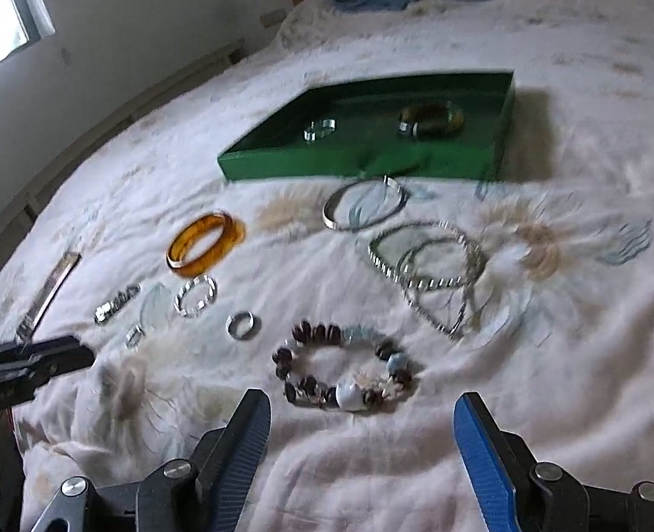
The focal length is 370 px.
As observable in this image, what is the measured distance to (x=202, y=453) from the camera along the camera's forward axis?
3.18 inches

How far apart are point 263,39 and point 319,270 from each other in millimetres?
2276

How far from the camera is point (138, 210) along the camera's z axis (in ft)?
1.575

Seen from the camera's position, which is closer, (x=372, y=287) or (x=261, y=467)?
(x=261, y=467)

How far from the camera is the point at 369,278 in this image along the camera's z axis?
230 millimetres

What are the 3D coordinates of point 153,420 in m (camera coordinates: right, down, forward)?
(-0.111, 0.093, 0.201)

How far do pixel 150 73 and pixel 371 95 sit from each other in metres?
1.588

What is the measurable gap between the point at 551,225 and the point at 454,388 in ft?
0.428

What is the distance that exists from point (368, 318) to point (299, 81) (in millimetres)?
681

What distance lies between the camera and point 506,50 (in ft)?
1.778

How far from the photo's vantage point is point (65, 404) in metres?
0.260

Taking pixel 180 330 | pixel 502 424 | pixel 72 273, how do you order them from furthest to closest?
1. pixel 72 273
2. pixel 180 330
3. pixel 502 424

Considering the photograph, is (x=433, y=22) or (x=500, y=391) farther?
(x=433, y=22)

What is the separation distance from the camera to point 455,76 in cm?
40.7

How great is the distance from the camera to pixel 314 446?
162 mm

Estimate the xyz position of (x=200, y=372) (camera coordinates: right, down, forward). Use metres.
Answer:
(-0.082, 0.066, 0.221)

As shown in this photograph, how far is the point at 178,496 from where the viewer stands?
2.49 inches
